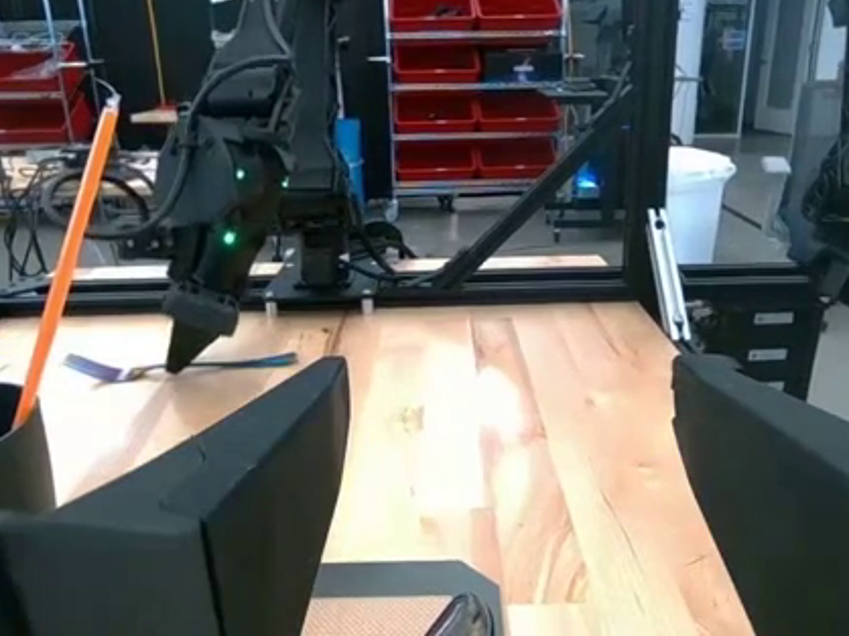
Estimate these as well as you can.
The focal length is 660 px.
(1) What depth does the camera see the orange straw located at (88, 192) at? No need to be exact.
Solution: 10 inches
(2) How far sideways must you move the gripper to be aligned with the orange straw located at (88, 192)? No need to be exact.
Solution: 6 inches to the left
